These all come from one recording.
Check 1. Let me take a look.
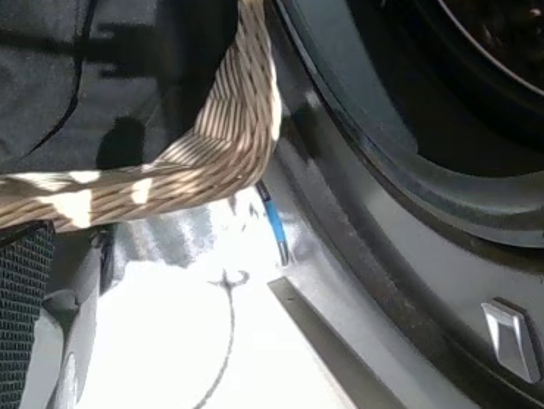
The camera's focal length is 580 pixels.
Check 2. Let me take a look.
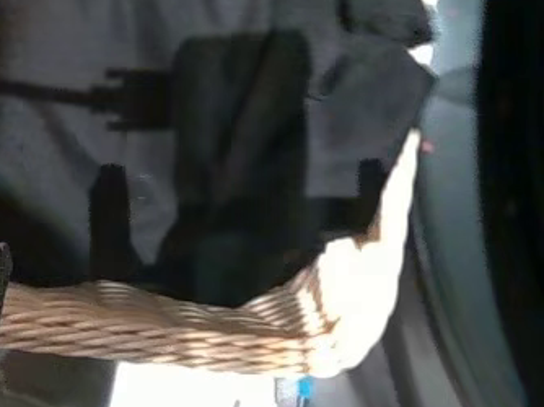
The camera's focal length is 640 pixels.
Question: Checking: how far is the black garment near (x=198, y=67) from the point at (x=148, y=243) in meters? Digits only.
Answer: 0.072

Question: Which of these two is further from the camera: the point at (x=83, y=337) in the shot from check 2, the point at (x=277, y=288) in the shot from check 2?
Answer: point at (x=277, y=288) in the shot from check 2

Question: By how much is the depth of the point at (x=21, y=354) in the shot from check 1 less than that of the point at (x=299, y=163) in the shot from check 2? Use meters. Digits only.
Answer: 0.156

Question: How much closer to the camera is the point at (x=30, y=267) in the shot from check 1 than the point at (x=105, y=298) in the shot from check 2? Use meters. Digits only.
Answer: 0.165

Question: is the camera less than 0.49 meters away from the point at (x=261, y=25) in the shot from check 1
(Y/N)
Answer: Y

